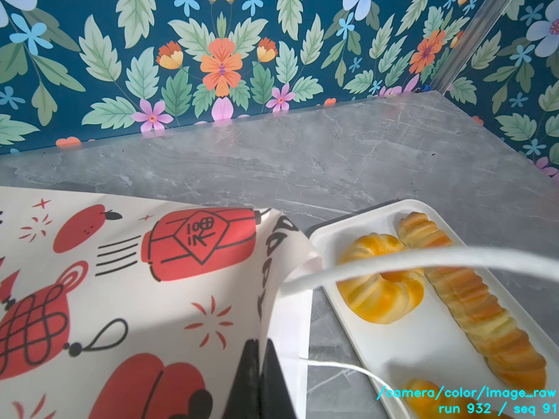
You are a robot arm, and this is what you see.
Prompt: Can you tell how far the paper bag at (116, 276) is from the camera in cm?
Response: approx. 16.2 cm

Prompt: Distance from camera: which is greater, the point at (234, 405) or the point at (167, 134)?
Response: the point at (167, 134)

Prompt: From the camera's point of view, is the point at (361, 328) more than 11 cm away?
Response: yep

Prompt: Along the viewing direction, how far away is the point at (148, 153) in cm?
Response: approx. 35.7 cm

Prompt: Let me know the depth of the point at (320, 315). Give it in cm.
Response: approx. 27.0 cm

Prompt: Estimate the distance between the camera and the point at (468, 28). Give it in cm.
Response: approx. 60.3 cm

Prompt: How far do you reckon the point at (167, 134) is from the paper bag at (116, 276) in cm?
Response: approx. 28.8 cm

